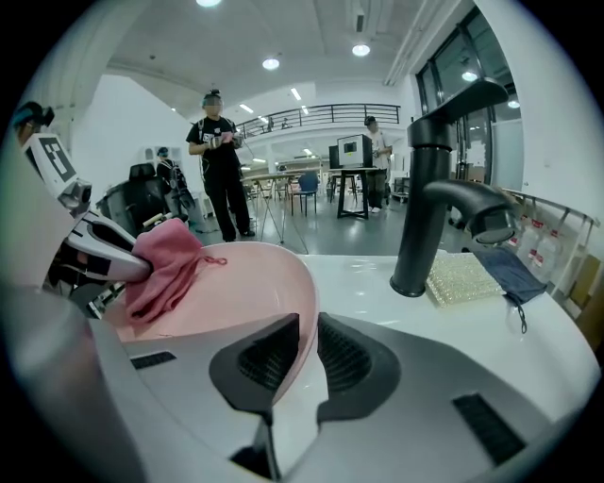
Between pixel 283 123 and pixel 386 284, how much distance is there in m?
5.958

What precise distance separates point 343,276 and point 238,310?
0.449ft

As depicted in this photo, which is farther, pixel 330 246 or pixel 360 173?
pixel 360 173

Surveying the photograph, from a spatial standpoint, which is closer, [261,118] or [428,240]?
[428,240]

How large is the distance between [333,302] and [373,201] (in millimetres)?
2616

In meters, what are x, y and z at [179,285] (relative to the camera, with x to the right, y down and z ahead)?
(-0.179, 0.059, 0.159)

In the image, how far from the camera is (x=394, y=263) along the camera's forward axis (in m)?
0.185

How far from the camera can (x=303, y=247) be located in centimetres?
138.9

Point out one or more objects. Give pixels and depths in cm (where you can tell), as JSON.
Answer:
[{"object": "black faucet", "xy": [429, 189], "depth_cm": 9.0}, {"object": "knobbly mat", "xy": [460, 278]}]

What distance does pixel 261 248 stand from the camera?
0.194 metres

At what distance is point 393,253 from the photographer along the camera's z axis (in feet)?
3.903

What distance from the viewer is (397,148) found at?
12.961 ft

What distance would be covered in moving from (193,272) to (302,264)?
169 millimetres

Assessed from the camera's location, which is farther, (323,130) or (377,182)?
(323,130)

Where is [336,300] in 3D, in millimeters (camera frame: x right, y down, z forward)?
(34, 64, 153)

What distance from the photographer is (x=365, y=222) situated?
1.974 m

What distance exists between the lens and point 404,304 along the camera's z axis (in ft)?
0.436

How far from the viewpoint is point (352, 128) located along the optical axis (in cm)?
396.3
